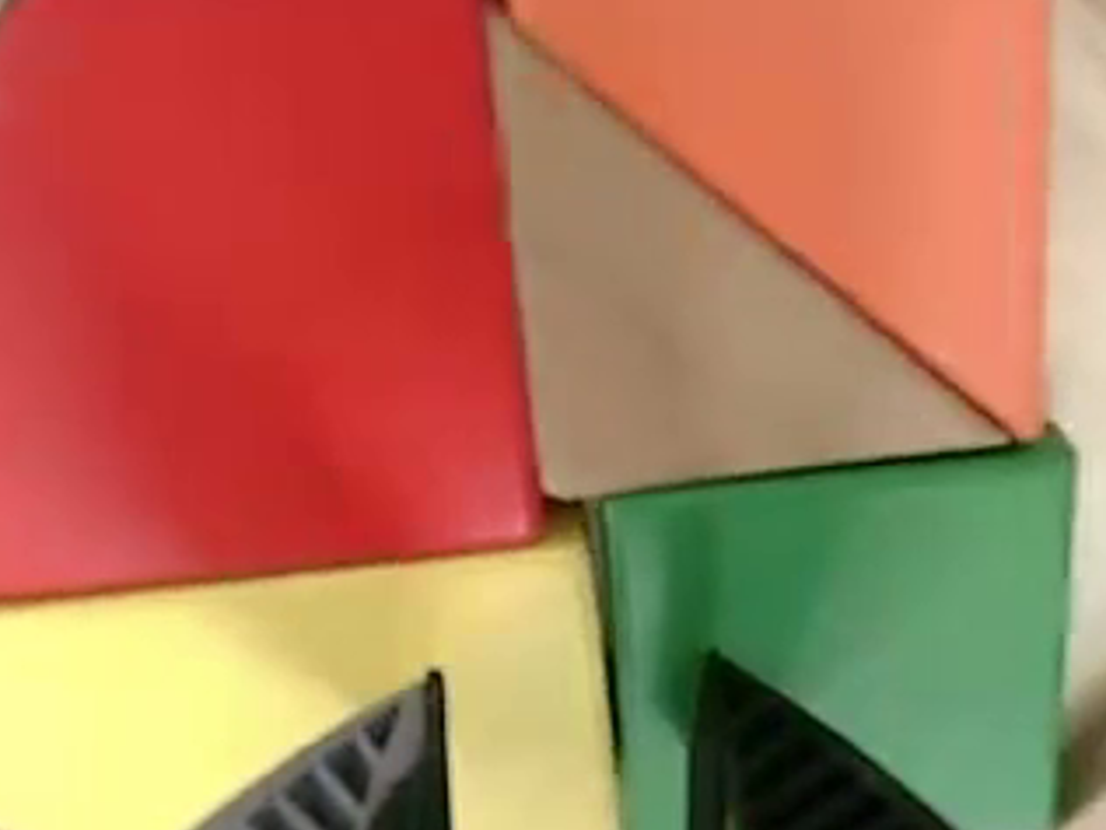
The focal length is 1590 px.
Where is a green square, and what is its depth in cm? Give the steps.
Pixel: (890, 593)
Edges: (613, 683), (1062, 638)
Size in the image = sqrt((1062 - 613)^2 + (683 - 638)^2) = 451 px
Real size ≈ 3.8 cm
Depth = focal length * real size / size in the image = 1590 * 3.8 / 451 = 13.4 cm
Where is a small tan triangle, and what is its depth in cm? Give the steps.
Pixel: (698, 355)
Edges: (543, 475), (751, 224)
Size in the image = sqrt((751 - 543)^2 + (475 - 224)^2) = 326 px
Real size ≈ 2.6 cm
Depth = focal length * real size / size in the image = 1590 * 2.6 / 326 = 12.7 cm
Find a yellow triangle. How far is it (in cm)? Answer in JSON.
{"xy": [82, 723], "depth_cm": 13.6}
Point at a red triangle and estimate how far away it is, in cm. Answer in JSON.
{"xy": [169, 320], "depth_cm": 11.9}
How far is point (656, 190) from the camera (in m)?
0.114
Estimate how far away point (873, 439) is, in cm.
12.4
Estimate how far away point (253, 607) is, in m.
0.130
